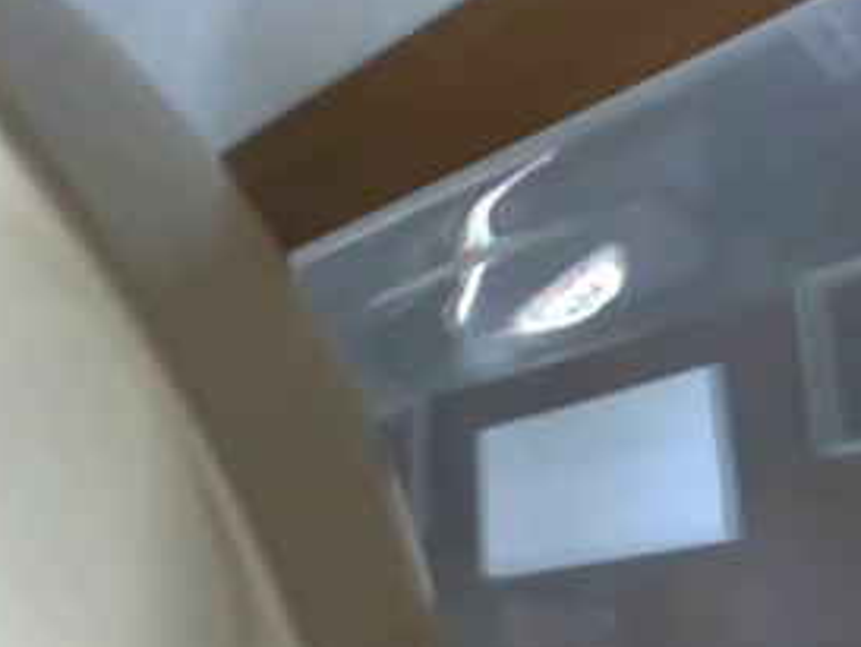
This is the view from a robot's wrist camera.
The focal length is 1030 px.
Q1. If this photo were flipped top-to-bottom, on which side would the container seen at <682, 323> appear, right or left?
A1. right

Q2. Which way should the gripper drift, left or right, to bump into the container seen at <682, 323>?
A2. right

